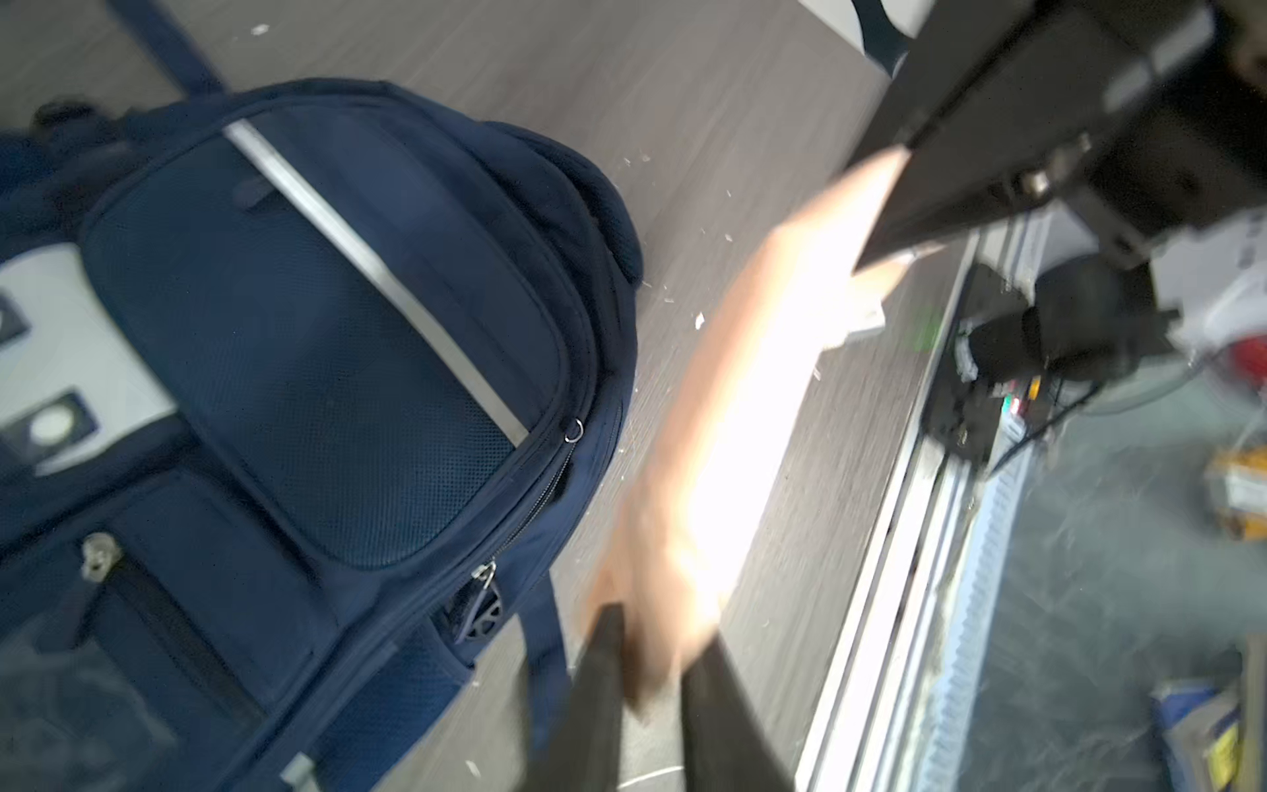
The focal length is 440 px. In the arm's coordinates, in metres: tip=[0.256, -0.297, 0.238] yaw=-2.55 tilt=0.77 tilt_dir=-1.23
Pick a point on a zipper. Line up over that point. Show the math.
Zipper: at (121, 575)
Spot straight below the gripper: (642, 637)
Offset right in the picture ≈ -0.192 m
Offset up in the picture ≈ 0.001 m
Picture right, in the arm's axes = (cos(yaw), sin(yaw)) = (cos(-2.55), sin(-2.55)) = (-0.830, -0.558)
Picture up, in the arm's axes = (-sin(yaw), cos(yaw)) = (0.558, -0.830)
Move = offset right × picture right + offset up × picture up = -0.192 × (-0.830, -0.558) + 0.001 × (0.558, -0.830) = (0.160, 0.106) m
Goal = tip + move = (0.256, -0.297) + (0.160, 0.106) = (0.416, -0.191) m
Distance to move = √(0.160² + 0.106²) = 0.192 m
Lined up already (within 0.02 m)? 0.192 ≥ 0.02, so no
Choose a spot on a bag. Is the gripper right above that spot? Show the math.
Bag: at (319, 278)
Spot straight below the gripper: (642, 637)
Offset right in the picture ≈ -0.132 m
Offset up in the picture ≈ 0.128 m
Picture right, in the arm's axes = (cos(yaw), sin(yaw)) = (cos(-2.55), sin(-2.55)) = (-0.830, -0.558)
Picture up, in the arm's axes = (-sin(yaw), cos(yaw)) = (0.558, -0.830)
Move = offset right × picture right + offset up × picture up = -0.132 × (-0.830, -0.558) + 0.128 × (0.558, -0.830) = (0.181, -0.033) m
Goal = tip + move = (0.256, -0.297) + (0.181, -0.033) = (0.437, -0.330) m
Distance to move = √(0.181² + (-0.033)²) = 0.184 m
Lined up (within 0.02 m)? 0.184 ≥ 0.02, so no
